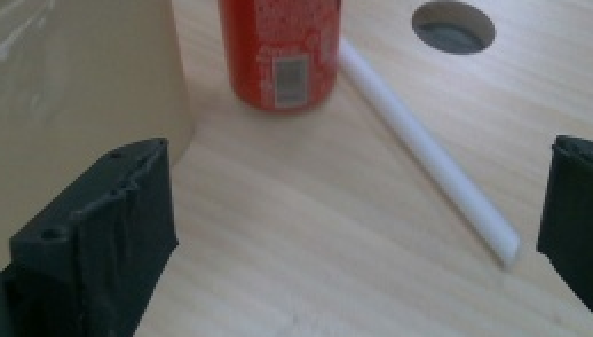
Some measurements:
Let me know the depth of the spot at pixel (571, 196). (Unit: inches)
3.3 in.

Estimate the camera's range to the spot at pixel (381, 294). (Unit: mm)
202 mm.

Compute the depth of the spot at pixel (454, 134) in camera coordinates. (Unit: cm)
24.6 cm.

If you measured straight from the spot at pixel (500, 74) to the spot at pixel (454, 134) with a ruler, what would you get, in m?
0.053 m.

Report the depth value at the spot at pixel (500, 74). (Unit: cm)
26.8 cm.

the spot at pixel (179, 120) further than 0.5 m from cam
No.

